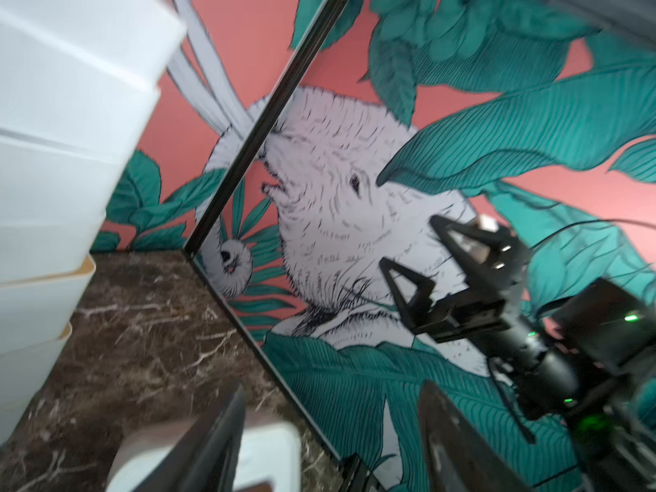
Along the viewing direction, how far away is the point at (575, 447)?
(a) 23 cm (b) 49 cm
a
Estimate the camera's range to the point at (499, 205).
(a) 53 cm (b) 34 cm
a
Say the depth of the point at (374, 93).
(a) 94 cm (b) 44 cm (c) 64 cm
c
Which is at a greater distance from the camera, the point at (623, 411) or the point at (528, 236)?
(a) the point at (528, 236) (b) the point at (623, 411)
a
